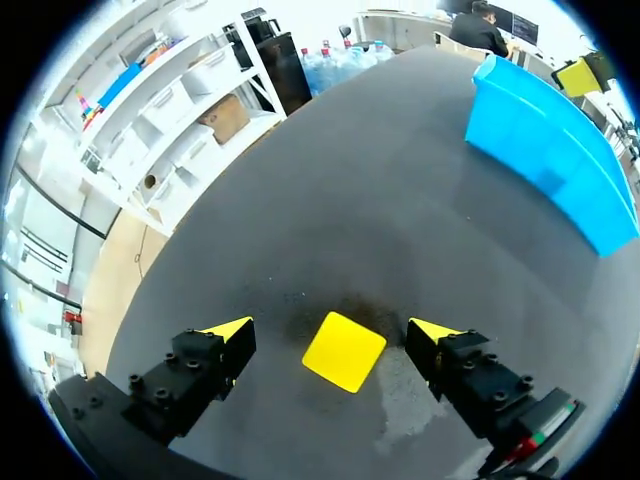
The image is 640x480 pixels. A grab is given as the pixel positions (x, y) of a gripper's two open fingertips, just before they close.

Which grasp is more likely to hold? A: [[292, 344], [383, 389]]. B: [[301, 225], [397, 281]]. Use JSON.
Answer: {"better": "A", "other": "misses"}

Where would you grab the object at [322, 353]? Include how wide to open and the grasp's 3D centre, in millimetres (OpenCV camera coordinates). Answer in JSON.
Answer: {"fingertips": [[308, 326], [389, 369]], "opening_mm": 53, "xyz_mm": [10, 58, 108]}

